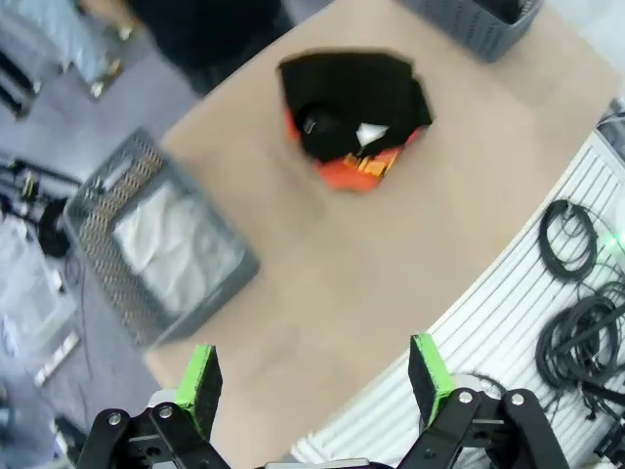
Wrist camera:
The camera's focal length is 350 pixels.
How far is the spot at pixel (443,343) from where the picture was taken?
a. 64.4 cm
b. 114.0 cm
a. 64.4 cm
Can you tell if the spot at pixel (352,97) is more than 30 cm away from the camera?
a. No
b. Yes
b. Yes
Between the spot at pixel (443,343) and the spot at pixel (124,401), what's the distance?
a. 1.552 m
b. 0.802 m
a. 1.552 m
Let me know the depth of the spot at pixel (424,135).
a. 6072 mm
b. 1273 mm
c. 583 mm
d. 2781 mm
c. 583 mm
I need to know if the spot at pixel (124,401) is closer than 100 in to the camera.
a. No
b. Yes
b. Yes
